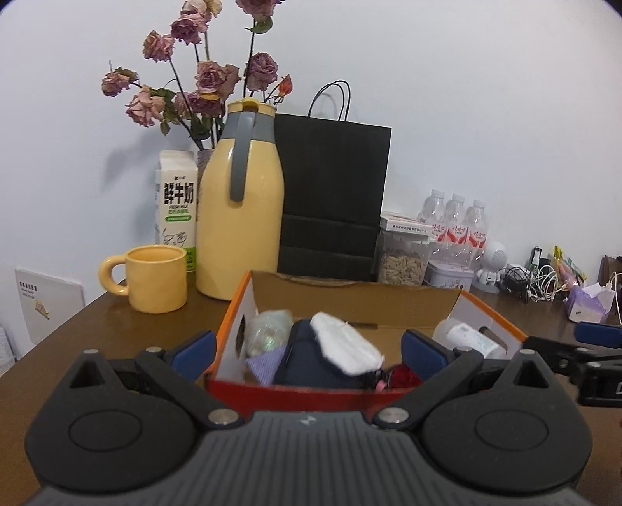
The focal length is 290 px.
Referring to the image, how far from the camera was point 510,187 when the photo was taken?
2.151 ft

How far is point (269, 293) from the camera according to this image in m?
0.391

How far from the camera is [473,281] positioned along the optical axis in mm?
693

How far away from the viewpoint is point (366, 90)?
1.946ft

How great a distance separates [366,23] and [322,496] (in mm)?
819

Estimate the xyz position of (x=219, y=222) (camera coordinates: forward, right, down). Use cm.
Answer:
(41.0, -13.2, -5.5)

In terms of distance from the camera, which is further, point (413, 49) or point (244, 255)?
point (413, 49)

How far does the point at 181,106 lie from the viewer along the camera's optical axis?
0.475 metres

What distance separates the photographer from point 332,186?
0.548 meters

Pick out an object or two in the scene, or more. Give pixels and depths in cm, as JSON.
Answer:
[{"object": "brown wooden table", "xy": [116, 322], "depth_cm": 32.0}, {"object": "lilac fabric scrap", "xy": [267, 361], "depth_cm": 24.2}, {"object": "black paper carrier bag", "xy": [332, 194], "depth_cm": 55.1}, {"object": "dark navy fabric pouch", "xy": [307, 361], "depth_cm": 22.3}]

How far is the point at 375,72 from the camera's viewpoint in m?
0.579

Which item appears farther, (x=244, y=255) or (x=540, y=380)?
(x=244, y=255)

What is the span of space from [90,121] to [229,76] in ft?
1.720

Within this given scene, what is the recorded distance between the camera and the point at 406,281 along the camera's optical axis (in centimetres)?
57.8

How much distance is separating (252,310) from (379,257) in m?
0.320

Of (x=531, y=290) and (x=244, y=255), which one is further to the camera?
(x=531, y=290)

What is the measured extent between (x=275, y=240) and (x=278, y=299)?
0.368 feet

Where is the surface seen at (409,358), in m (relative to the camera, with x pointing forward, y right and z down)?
(0.127, 0.048, 0.047)
